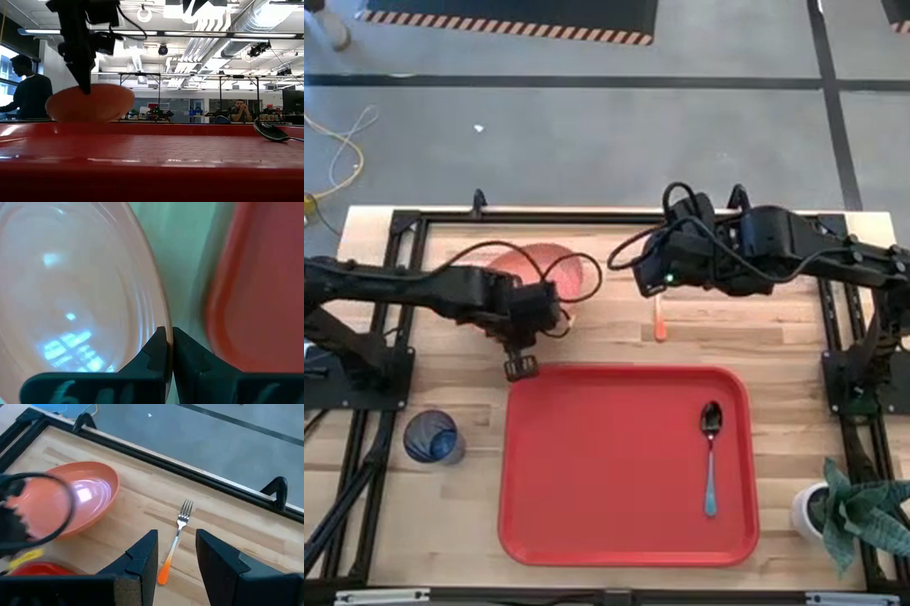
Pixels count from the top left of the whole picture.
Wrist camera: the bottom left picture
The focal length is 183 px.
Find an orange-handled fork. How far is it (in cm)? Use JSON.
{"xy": [176, 536], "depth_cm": 43.9}
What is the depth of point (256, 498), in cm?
47.2
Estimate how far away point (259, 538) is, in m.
0.442
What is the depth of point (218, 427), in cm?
176.3
